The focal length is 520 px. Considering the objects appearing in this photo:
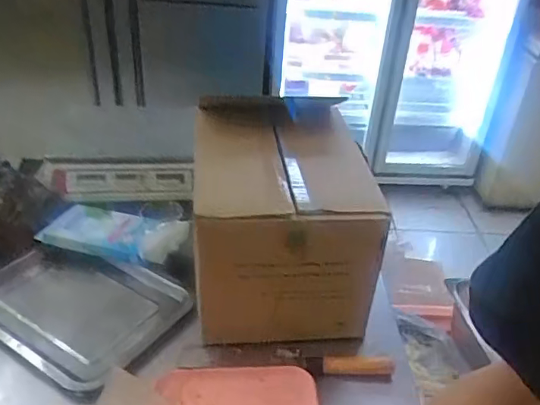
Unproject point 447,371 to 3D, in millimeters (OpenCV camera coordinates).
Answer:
(410, 391, 1194)

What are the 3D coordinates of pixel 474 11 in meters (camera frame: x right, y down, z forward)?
(0.826, -0.770, 2.107)

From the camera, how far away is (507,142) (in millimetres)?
2233

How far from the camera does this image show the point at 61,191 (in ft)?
3.282

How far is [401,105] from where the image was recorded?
2191mm

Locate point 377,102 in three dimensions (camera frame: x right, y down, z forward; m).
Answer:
(0.431, -0.403, 2.094)

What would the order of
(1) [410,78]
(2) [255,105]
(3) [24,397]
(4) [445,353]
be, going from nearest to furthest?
1. (3) [24,397]
2. (2) [255,105]
3. (4) [445,353]
4. (1) [410,78]

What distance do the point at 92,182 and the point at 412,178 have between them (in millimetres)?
1759

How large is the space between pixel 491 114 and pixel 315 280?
1.905 m

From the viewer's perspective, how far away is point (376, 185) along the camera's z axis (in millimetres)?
2455

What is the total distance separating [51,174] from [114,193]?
11.7cm

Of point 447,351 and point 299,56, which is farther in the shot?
point 299,56

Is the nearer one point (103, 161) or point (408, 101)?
point (103, 161)

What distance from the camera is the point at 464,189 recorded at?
2451 mm

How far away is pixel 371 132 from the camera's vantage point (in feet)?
7.358

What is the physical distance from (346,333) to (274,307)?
0.128 m

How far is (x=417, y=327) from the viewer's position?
126.7cm

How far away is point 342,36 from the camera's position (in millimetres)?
2150

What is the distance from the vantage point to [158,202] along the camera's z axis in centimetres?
102.5

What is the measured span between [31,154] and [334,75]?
1.384 m

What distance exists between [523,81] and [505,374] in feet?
6.241

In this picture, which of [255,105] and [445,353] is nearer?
[255,105]

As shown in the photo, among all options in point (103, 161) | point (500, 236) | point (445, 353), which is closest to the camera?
point (103, 161)
